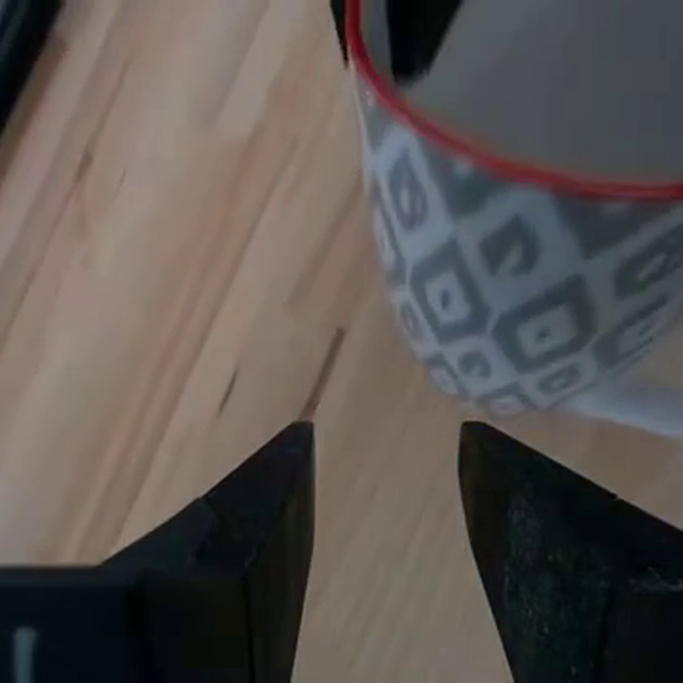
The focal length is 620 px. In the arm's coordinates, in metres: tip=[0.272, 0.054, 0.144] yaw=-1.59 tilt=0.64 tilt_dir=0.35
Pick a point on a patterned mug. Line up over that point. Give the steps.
Patterned mug: pixel (562, 247)
Where the gripper would land: (465, 479)
Error right in the image ≈ 0.029 m
Error up in the image ≈ 0.028 m
Image right, in the arm's axes = (cos(yaw), sin(yaw)) = (cos(-1.59), sin(-1.59)) = (-0.019, -1.000)
Image up, in the arm's axes = (-sin(yaw), cos(yaw)) = (1.000, -0.019)
Move = error right · image right + error up · image up = 0.029 · (-0.019, -1.000) + 0.028 · (1.000, -0.019) = (0.027, -0.030) m
New position = tip + move = (0.272, 0.054) + (0.027, -0.030) = (0.299, 0.024) m
Distance to move = √(0.027² + (-0.030)²) = 0.040 m
Lined up before the move (within 0.02 m)? 0.040 ≥ 0.02, so no
